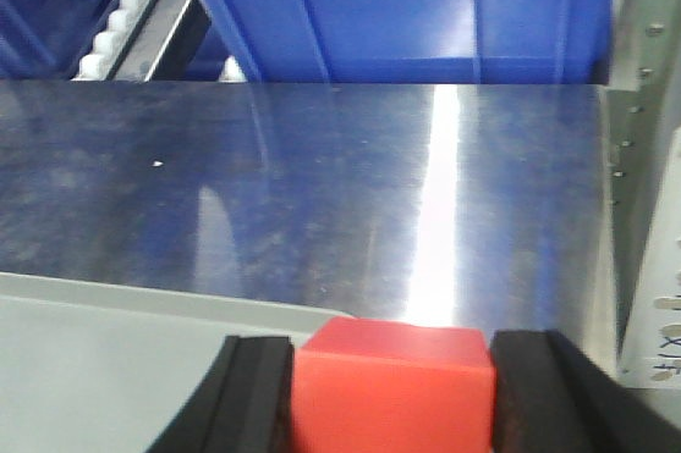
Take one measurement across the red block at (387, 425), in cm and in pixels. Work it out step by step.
Physical span ~ 3.2 cm
Endpoints: (290, 418), (490, 433)
Apparent span = sqrt((490 - 290)**2 + (433 - 418)**2) = 201 px
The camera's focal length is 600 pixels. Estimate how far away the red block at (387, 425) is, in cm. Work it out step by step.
Distance from the camera = focal length * physical span / apparent span = 600 * 3.2 / 201 = 9.6 cm
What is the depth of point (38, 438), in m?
0.359
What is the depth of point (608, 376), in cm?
9.4
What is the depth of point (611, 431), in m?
0.081
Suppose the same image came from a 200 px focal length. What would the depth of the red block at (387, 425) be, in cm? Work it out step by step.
Distance from the camera = focal length * physical span / apparent span = 200 * 3.2 / 201 = 3.2 cm
